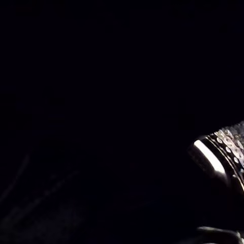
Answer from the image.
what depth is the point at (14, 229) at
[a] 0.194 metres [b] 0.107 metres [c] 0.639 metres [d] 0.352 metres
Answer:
b
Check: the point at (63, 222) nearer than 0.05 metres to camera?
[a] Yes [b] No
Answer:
b
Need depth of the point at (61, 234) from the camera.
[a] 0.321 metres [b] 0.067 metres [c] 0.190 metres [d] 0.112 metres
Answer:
d
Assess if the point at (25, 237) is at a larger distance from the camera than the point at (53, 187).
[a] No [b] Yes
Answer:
a
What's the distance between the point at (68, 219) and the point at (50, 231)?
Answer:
0.013 metres
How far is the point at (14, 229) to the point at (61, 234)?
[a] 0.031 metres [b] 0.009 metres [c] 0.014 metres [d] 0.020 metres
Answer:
a
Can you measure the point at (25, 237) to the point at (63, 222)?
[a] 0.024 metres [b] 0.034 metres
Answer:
a
